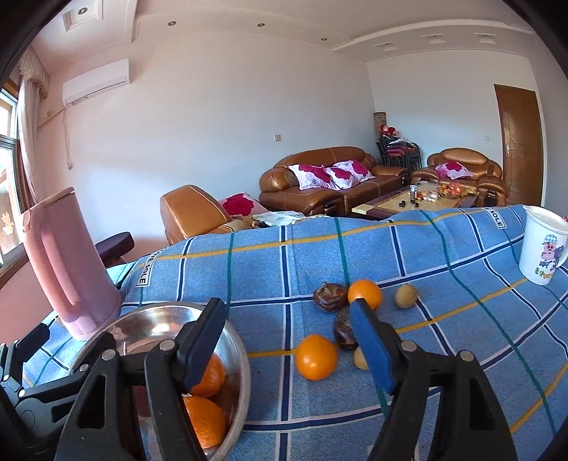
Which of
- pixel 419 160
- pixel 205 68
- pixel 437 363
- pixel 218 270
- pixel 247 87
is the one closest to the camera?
pixel 437 363

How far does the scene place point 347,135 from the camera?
330.7cm

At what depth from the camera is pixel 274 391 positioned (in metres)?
0.16

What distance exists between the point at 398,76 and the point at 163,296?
4835 mm

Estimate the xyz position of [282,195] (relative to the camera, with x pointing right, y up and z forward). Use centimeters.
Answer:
(-4.6, 51.8, 229.9)

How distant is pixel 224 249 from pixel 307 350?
0.20 m

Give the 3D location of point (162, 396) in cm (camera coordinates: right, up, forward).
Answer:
(-3.8, -4.7, 4.6)

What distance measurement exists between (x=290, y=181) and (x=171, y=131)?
4.803ft

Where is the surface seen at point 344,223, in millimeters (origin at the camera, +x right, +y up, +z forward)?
(83, 29, 306)

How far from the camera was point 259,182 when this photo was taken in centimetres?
263.7

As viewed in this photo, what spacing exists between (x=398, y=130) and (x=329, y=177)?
2.51 m

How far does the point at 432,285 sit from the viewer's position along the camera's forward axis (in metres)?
0.23

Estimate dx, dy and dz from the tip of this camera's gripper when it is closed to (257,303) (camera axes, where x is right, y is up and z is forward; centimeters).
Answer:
(-3.9, -3.9, 14.0)

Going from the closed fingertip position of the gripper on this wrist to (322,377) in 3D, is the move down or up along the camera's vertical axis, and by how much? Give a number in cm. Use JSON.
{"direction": "down", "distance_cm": 7.4}

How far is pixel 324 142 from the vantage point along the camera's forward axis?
3.07 m

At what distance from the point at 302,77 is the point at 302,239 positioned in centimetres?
338.6

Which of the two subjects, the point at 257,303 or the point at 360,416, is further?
the point at 257,303

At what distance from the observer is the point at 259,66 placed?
217.6 centimetres

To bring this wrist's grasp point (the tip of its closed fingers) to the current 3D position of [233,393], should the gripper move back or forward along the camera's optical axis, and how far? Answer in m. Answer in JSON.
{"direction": "forward", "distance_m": 0.022}

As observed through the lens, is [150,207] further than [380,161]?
No

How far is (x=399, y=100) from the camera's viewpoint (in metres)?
3.14

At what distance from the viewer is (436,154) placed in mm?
2862

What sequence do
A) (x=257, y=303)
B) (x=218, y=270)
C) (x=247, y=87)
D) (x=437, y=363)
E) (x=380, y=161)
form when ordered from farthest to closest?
(x=380, y=161) > (x=247, y=87) > (x=218, y=270) > (x=257, y=303) > (x=437, y=363)

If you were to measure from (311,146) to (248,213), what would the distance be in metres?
1.74

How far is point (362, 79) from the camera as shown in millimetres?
3269

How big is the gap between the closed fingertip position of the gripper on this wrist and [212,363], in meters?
0.09

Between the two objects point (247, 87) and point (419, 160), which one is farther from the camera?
point (419, 160)
